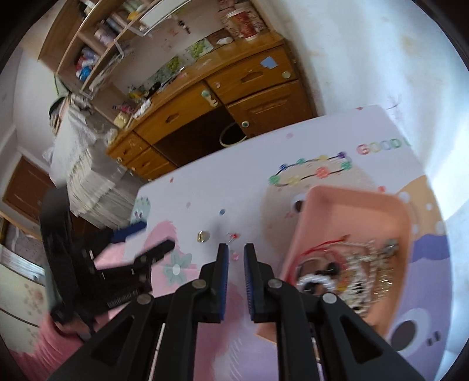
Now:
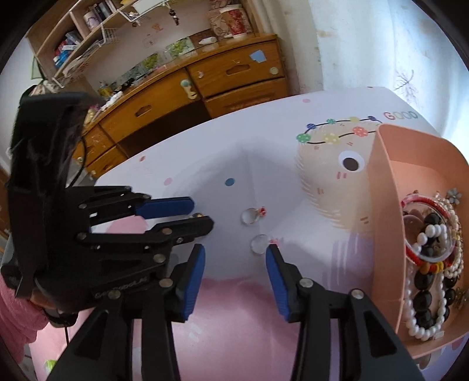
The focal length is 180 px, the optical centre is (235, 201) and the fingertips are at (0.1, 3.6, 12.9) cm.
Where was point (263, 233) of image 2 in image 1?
[233, 250]
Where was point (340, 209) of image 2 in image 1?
[279, 241]
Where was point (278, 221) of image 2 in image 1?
[242, 243]
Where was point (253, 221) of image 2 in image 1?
[229, 241]
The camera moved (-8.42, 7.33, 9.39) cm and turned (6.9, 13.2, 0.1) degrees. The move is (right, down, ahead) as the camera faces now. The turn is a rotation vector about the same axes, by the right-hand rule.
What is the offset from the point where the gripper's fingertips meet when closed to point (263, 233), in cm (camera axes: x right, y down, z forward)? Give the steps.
Match in image 1: (233, 250)
Lens distortion: small
Corrected for the turn = (233, 250) rotated by (-6.9, -13.2, -0.1) degrees = (190, 276)
Parallax in x = 190 - 263 = -73 px
Pixels from centre = 190 - 235 = -45 px
Depth = (focal length * move right - pixels from centre * move ahead) / parallax = (180 * (-8.42) - (-45) * 9.39) / (-73) = (-1515.6 - (-422.55)) / (-73) = -1093.05 / (-73) = 15.0 cm
Right of the camera = (x - centre x) * depth / focal length = (263 - 235) * 15.0 / 180 = 2.3 cm
Down from the camera = (y - centre y) * depth / focal length = (233 - 201) * 15.0 / 180 = 2.7 cm
Offset = (right, down, depth) - fingertips = (2.3, 2.7, 15.0) - (0.1, 3.6, 12.9) = (2.2, -0.9, 2.1) cm
Between the fingers? no
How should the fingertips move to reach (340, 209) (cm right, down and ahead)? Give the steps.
Match in image 1: (279, 241)
Lens distortion: too large to triangulate
Depth: about 13.4 cm
Right of the camera: about 8.9 cm
Down from the camera: about 0.7 cm
Offset = (right, down, depth) - fingertips = (8.9, 0.7, 13.4) - (0.1, 3.6, 12.9) = (8.8, -2.9, 0.5) cm
Between the fingers? no
